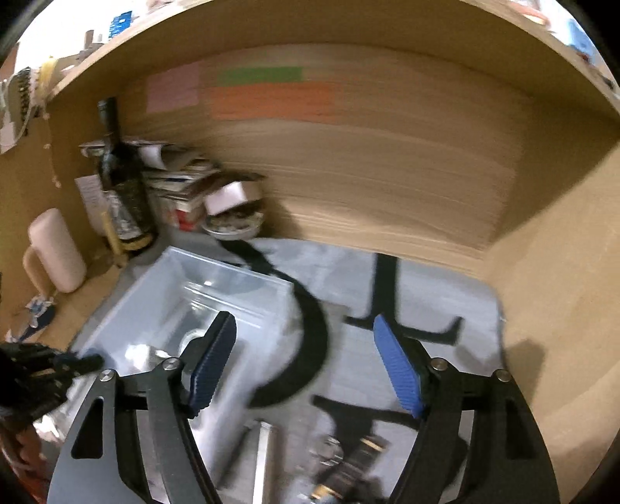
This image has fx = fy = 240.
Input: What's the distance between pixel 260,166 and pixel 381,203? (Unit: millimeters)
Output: Approximately 220 mm.
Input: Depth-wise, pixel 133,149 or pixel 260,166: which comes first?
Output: Pixel 133,149.
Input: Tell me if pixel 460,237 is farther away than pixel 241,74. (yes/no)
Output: Yes.
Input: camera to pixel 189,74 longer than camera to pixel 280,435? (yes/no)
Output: Yes.
